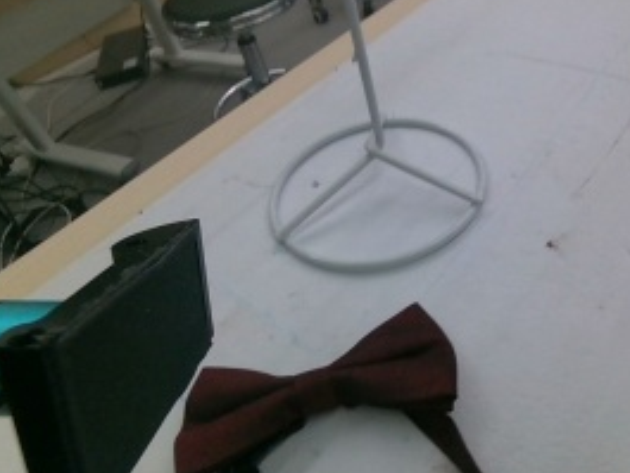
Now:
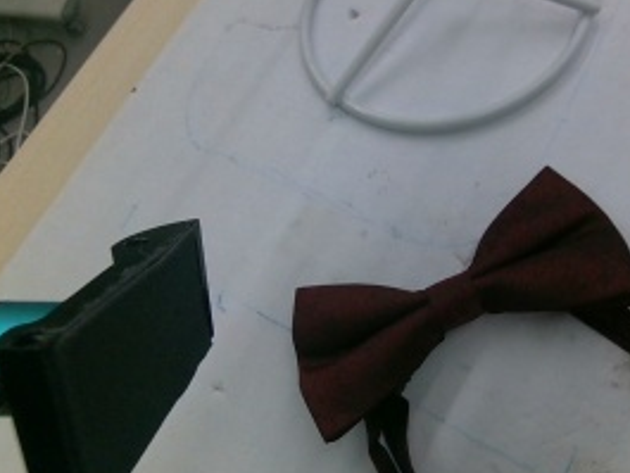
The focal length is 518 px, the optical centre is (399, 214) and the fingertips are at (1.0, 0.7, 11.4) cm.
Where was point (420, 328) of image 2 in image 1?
[280, 403]
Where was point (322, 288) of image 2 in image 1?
[219, 370]
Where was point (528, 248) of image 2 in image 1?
[382, 356]
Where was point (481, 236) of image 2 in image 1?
[352, 346]
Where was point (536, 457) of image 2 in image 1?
out of view
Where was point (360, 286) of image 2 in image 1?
[248, 371]
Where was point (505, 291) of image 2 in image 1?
[352, 382]
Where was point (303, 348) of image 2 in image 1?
[191, 412]
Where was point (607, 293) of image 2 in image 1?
[428, 394]
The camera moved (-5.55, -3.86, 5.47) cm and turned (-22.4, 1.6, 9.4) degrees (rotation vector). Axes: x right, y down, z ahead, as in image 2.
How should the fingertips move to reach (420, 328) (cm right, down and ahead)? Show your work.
In image 1: (280, 403)
Lens distortion: small
Corrected for the turn = (280, 403) rotated by (22.4, -1.6, -9.4) degrees = (287, 211)
Shift in x = 287 - 420 = -133 px
Pixels from centre = 287 - 399 = -112 px
Depth = (focal length * move right - pixels from centre * move ahead) / shift = (518 * (-5.55) - (-112) * 5.47) / (-133) = (-2874.9 - (-612.64)) / (-133) = -2262.26 / (-133) = 17.0 cm
Right of the camera = (x - centre x) * depth / focal length = (420 - 399) * 17.0 / 518 = 0.7 cm
Down from the camera = (y - centre y) * depth / focal length = (328 - 214) * 17.0 / 518 = 3.7 cm
Offset = (right, down, depth) - fingertips = (0.7, 3.7, 17.0) - (1.0, 0.7, 11.4) = (-0.3, 3.0, 5.6) cm
Between the fingers? no
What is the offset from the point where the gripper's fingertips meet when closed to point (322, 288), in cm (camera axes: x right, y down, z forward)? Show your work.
In image 1: (219, 370)
Lens distortion: small
Corrected for the turn = (219, 370) rotated by (22.4, -1.6, -9.4) degrees = (222, 191)
Shift in x = 222 - 322 = -100 px
Pixels from centre = 222 - 399 = -177 px
Depth = (focal length * move right - pixels from centre * move ahead) / shift = (518 * (-5.55) - (-177) * 5.47) / (-100) = (-2874.9 - (-968.19)) / (-100) = -1906.71 / (-100) = 19.1 cm
Right of the camera = (x - centre x) * depth / focal length = (322 - 399) * 19.1 / 518 = -2.8 cm
Down from the camera = (y - centre y) * depth / focal length = (288 - 214) * 19.1 / 518 = 2.7 cm
Offset = (right, down, depth) - fingertips = (-2.8, 2.7, 19.1) - (1.0, 0.7, 11.4) = (-3.8, 2.0, 7.7) cm
Between the fingers? no
